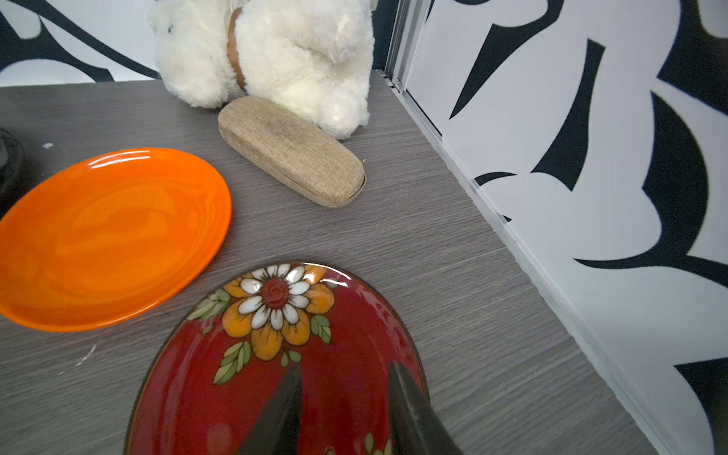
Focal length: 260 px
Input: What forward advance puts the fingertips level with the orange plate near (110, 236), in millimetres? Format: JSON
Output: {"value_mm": 108}
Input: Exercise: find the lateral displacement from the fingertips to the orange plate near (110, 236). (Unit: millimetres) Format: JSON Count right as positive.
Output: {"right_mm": -190}
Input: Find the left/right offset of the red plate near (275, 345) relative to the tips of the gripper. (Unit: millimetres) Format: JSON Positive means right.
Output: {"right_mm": -53}
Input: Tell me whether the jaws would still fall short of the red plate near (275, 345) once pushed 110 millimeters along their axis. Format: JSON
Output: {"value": false}
